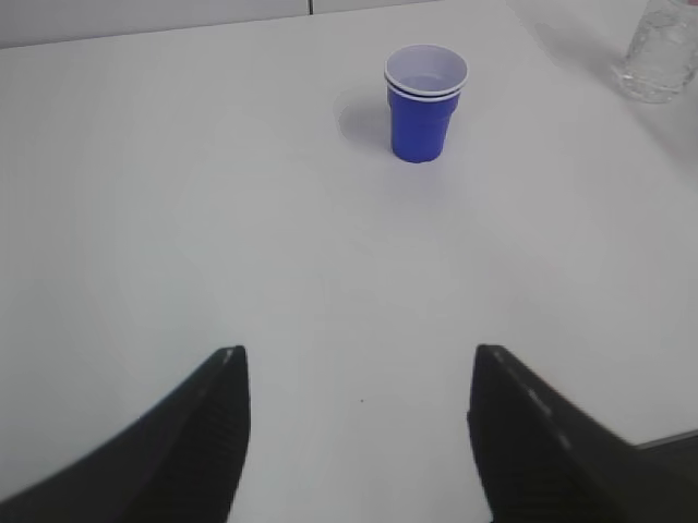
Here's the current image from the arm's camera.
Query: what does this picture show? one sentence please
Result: a pale, mostly bare surface with a blue cup that's white inside, a clear see-through container at the top right, and two dark gripper fingers at the bottom.
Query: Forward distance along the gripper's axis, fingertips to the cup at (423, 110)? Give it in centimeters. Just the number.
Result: 35.4
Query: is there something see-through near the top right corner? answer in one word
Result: yes
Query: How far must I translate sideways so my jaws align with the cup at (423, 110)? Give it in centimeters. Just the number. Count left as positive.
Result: -5.7
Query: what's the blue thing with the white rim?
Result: it's a cup.
